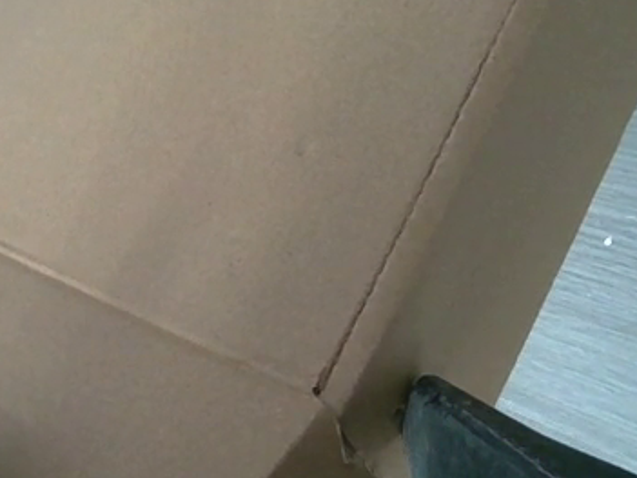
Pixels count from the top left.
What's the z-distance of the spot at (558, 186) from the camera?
17.1 cm
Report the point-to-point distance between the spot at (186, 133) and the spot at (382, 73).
4.1 cm
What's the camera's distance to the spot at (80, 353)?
14.5 cm
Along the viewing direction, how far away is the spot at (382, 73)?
14.4 cm
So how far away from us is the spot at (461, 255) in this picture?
14.1 cm
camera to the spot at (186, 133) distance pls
15.9 cm
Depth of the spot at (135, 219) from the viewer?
15.5 cm
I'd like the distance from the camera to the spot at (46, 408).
14.0 cm
